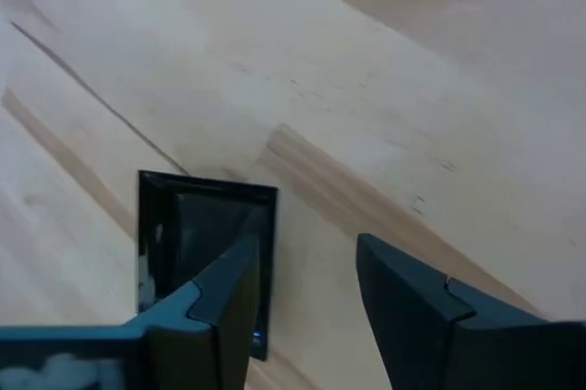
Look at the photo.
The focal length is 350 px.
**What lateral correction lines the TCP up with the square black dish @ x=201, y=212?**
left 1.7 inches

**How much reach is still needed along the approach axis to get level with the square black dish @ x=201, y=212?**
1.2 inches

